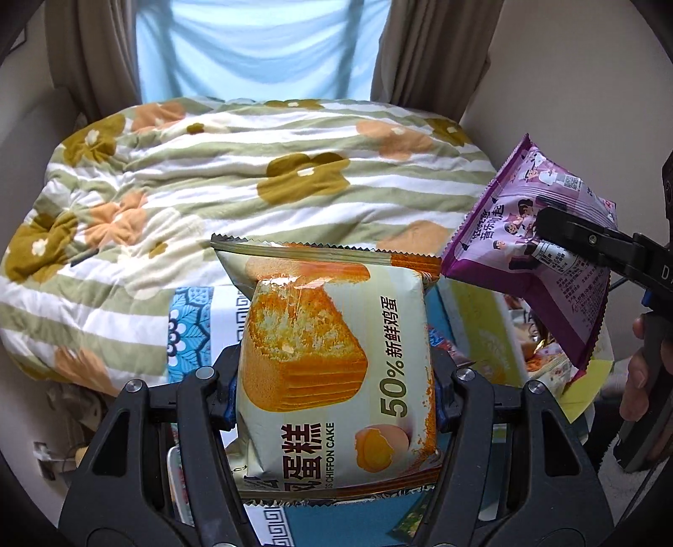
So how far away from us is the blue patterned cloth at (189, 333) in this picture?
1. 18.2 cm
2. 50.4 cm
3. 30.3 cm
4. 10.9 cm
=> 3. 30.3 cm
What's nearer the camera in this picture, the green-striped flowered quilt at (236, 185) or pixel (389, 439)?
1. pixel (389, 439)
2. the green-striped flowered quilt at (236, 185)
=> 1. pixel (389, 439)
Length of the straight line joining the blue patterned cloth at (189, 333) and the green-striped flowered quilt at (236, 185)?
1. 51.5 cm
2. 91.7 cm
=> 1. 51.5 cm
